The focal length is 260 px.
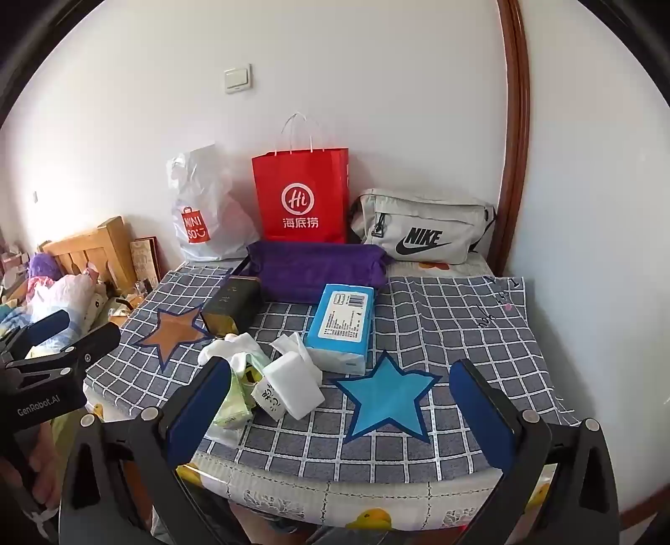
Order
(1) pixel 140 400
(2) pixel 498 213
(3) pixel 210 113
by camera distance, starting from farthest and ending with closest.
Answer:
(2) pixel 498 213 > (3) pixel 210 113 > (1) pixel 140 400

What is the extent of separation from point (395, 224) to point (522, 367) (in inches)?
17.16

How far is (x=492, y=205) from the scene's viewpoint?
687 millimetres

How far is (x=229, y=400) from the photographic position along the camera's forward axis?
0.288 m

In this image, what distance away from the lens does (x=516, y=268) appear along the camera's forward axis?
655 millimetres

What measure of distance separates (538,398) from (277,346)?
0.422 metres

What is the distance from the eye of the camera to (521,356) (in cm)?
37.1

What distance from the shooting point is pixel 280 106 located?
582 mm

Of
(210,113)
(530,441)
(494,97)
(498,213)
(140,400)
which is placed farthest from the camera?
(498,213)

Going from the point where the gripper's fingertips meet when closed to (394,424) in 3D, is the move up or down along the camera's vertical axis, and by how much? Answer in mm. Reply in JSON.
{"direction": "down", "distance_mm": 149}

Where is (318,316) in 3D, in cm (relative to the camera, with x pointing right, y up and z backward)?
(-3.6, -5.0, -41.1)

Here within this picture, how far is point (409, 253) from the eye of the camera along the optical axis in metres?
0.640

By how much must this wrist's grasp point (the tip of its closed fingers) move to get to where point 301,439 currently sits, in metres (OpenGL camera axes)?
(-0.053, -0.166, -0.165)

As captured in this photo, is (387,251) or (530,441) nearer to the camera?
(530,441)

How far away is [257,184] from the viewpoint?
61.0 cm

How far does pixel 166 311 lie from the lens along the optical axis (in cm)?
49.8

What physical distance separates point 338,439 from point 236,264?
534mm

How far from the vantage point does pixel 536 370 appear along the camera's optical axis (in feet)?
1.106

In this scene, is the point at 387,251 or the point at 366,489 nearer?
the point at 366,489

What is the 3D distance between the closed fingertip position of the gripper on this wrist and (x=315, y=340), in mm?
247

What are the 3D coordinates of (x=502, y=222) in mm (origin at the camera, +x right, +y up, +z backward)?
(510, 198, -681)

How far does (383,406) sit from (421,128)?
26.69 inches

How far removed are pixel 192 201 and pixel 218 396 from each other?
617 millimetres

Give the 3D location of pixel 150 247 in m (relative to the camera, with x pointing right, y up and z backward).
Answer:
(-0.774, 0.152, -0.831)

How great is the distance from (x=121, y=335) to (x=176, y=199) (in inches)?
14.61

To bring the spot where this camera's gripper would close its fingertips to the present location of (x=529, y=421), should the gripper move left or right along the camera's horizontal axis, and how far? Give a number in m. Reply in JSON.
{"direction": "right", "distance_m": 0.059}

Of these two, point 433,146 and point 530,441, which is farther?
point 433,146
